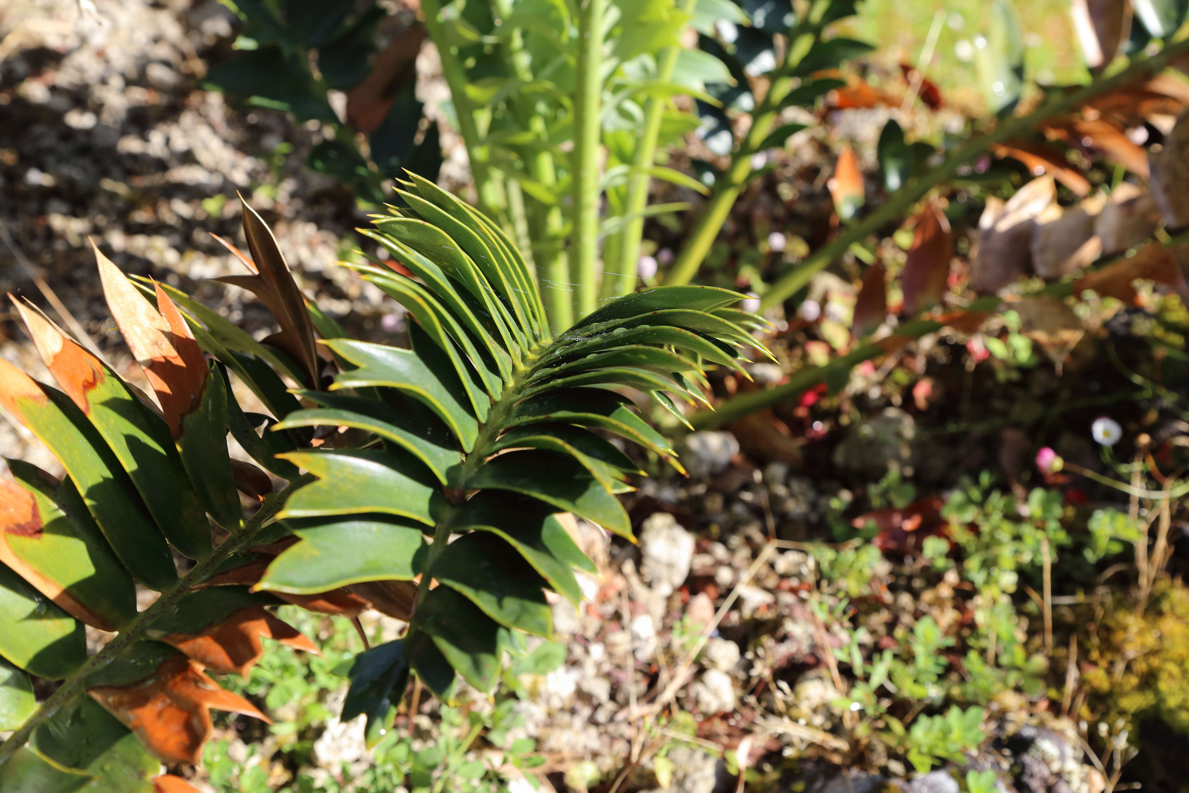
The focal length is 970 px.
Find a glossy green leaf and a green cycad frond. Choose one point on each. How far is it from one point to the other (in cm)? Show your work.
Glossy green leaf: pixel (138, 448), depth ≈ 51.2 cm
Green cycad frond: pixel (492, 434), depth ≈ 50.3 cm
Difference in the image plane ≈ 18.8 cm
Depth difference = 51.2 - 50.3 = 0.9 cm
Straight-line distance = √(difference in the image plane² + depth difference²) = √(18.8² + 0.9²) = 18.8 cm
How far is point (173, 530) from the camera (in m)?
0.519
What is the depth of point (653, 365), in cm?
47.9
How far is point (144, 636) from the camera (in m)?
0.495
